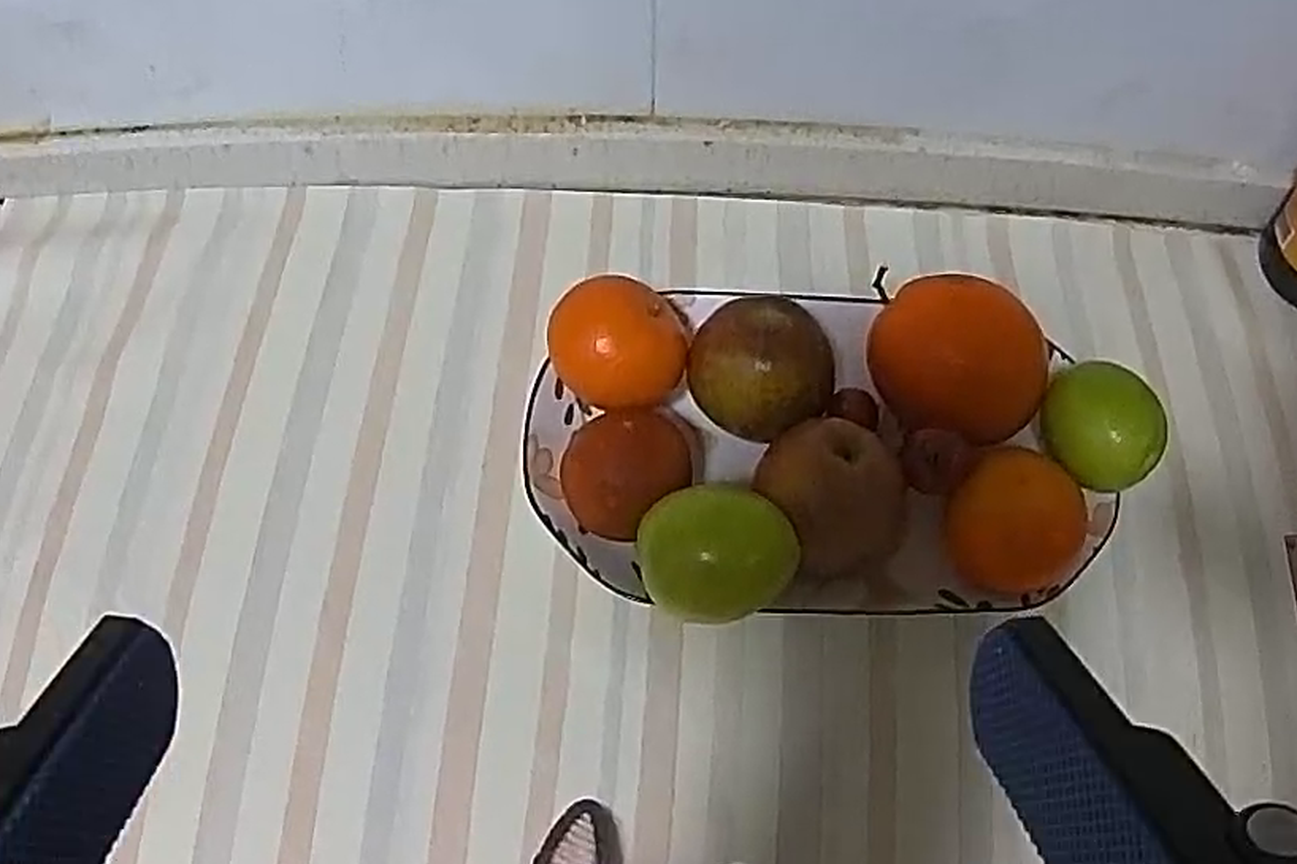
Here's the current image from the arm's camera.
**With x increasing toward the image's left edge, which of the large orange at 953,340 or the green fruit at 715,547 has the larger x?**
the green fruit

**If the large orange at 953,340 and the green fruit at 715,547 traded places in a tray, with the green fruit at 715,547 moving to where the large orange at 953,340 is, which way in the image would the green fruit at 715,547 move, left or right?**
right

